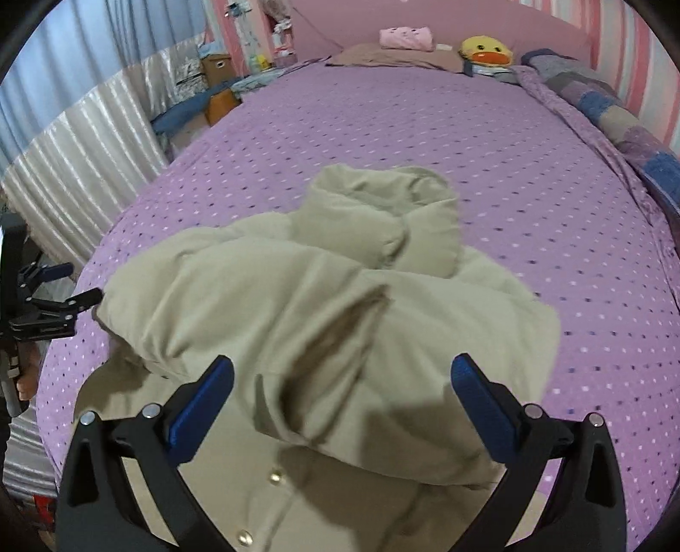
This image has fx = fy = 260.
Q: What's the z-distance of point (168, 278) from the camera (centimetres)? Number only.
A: 19.1
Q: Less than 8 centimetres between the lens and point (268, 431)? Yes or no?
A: No
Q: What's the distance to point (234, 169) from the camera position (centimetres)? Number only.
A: 52.8
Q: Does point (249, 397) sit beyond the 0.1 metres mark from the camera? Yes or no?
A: Yes
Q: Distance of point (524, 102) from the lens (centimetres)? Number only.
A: 66.3
